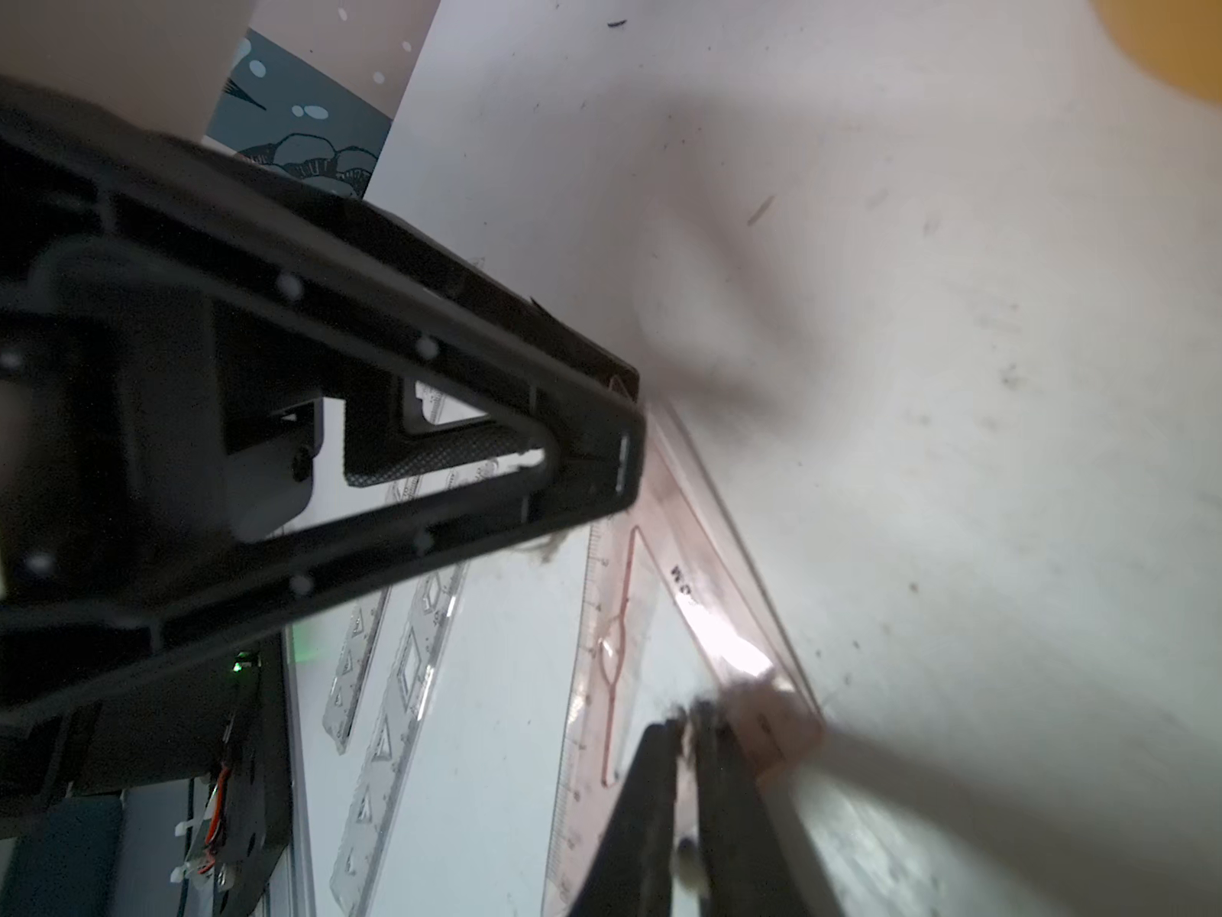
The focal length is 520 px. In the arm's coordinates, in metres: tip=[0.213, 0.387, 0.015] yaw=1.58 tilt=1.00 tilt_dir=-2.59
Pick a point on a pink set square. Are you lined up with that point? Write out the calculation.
Pink set square: at (684, 587)
Where the gripper would land if lowered straight down: (714, 741)
Gap right in the picture: about -0.007 m
Gap up in the picture: about 0.028 m
Picture right, in the arm's axes = (cos(yaw), sin(yaw)) = (cos(1.58), sin(1.58)) = (-0.009, 1.000)
Picture up, in the arm's axes = (-sin(yaw), cos(yaw)) = (-1.000, -0.009)
Move = gap right * picture right + gap up * picture up = -0.007 * (-0.009, 1.000) + 0.028 * (-1.000, -0.009) = (-0.028, -0.007) m
Goal = tip + move = (0.213, 0.387) + (-0.028, -0.007) = (0.185, 0.380) m
Distance to move = sqrt((-0.028)^2 + (-0.007)^2) = 0.029 m
Lined up (within 0.02 m)? 0.029 >= 0.02, so no
